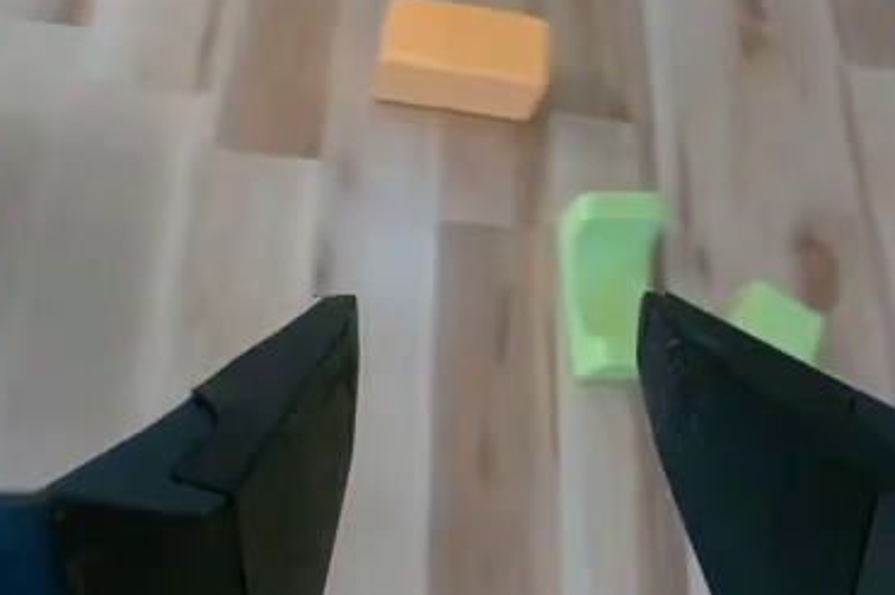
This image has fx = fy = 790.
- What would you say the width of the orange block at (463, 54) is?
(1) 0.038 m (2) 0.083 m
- (1) 0.038 m
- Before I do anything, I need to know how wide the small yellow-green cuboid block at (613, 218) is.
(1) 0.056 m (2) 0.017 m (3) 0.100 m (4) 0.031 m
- (4) 0.031 m
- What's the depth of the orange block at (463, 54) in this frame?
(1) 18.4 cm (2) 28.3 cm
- (2) 28.3 cm
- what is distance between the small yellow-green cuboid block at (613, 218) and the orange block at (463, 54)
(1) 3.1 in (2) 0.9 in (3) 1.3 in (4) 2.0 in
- (1) 3.1 in
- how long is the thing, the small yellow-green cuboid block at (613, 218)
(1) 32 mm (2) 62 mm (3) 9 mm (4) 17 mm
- (2) 62 mm
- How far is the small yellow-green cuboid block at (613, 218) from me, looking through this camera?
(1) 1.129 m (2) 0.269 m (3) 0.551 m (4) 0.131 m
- (2) 0.269 m
